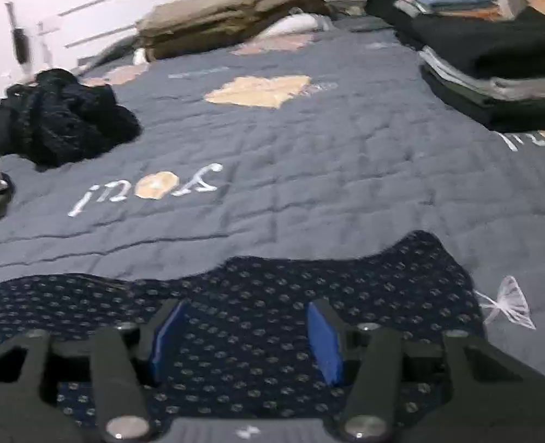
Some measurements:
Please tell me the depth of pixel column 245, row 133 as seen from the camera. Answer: 62cm.
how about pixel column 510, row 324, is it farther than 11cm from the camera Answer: Yes.
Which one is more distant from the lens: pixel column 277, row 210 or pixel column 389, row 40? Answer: Pixel column 389, row 40.
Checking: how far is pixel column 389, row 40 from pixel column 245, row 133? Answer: 71cm.
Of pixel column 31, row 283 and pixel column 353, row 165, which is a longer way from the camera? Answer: Pixel column 353, row 165.
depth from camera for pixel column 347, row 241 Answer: 35cm.
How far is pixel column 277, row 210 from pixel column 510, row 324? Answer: 25cm.
